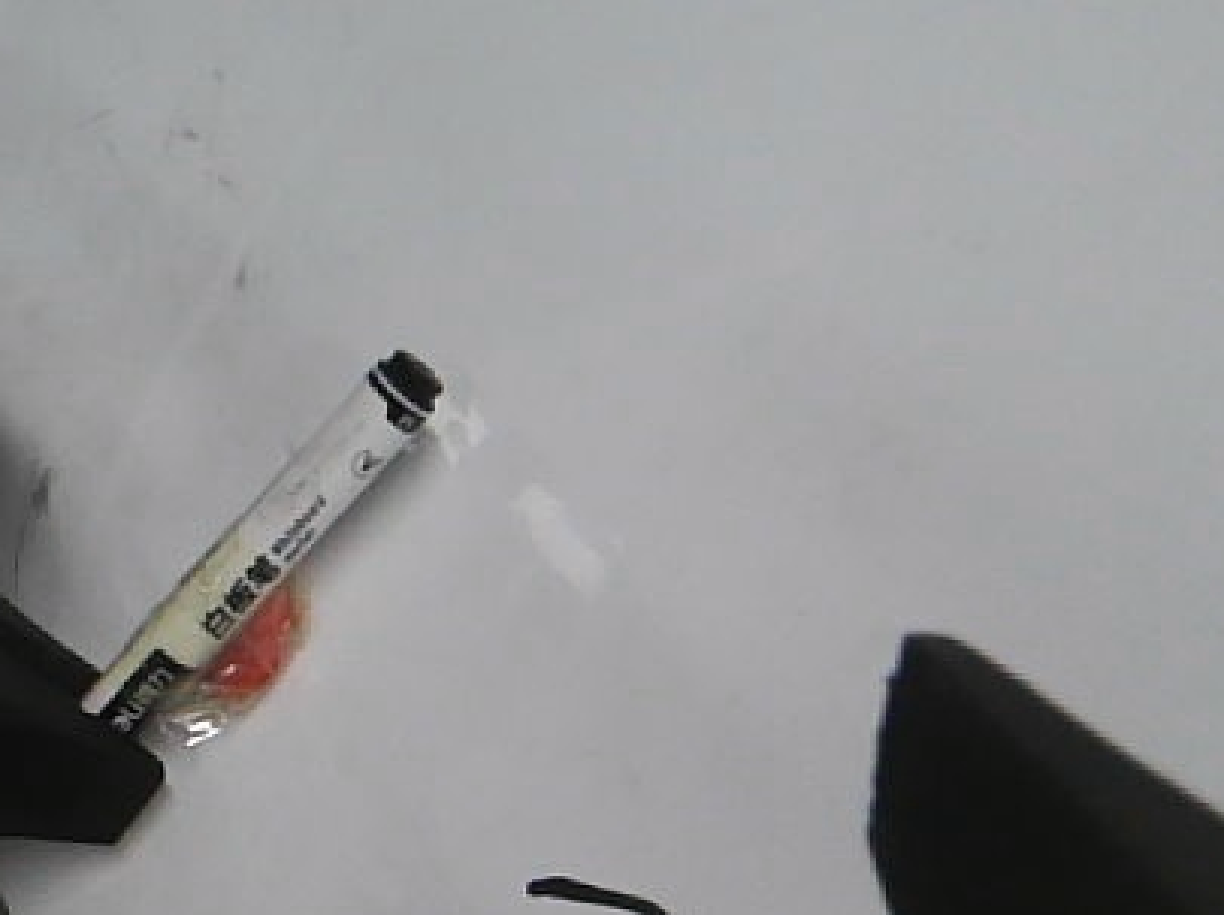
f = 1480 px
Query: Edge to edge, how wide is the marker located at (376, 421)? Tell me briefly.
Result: 1.5 centimetres wide.
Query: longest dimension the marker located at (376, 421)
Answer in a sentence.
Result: My estimate is 9.6 centimetres.
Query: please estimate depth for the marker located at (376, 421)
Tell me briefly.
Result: Somewhere near 29.6 centimetres.
